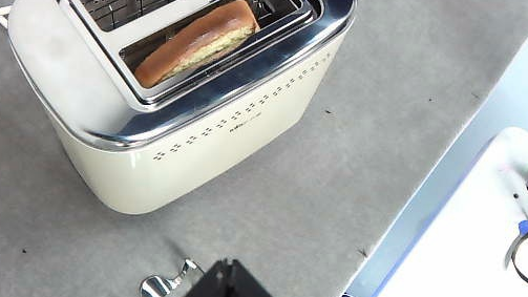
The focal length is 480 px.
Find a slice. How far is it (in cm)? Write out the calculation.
Pixel: (198, 40)
Edges: (138, 80), (252, 11)
Size in the image = √((252 − 138)² + (80 − 11)²) = 133 px
Physical size ≈ 9.2 cm
Distance = focal length × physical size ÷ size in the image = 480 × 9.2 ÷ 133 = 33.2 cm
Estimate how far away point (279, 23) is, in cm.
35.2
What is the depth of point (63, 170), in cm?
48.4
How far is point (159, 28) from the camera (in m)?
0.338
